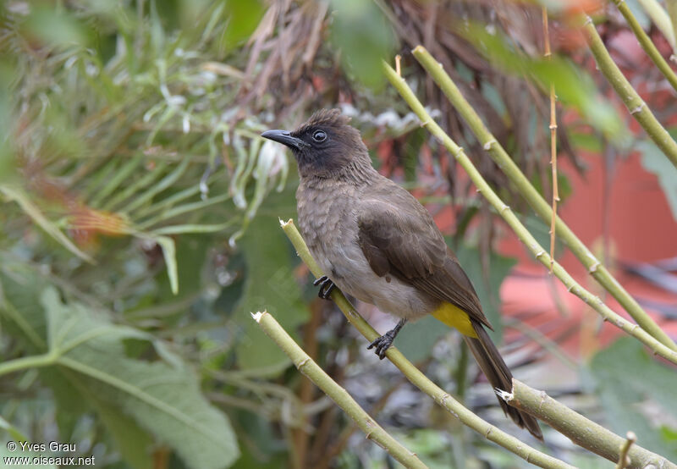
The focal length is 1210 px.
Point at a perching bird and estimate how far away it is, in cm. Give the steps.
Location: (383, 244)
Edges: (292, 132), (541, 437)
Size in pixels = sqrt((541 - 292)^2 + (437 - 132)^2) = 394 px
Actual size ≈ 19.5 cm
Distance from the camera = focal length * actual size / size in pixels = 1210 * 19.5 / 394 = 59.9 cm
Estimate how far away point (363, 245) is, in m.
0.590
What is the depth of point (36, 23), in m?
0.370
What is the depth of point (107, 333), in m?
0.628
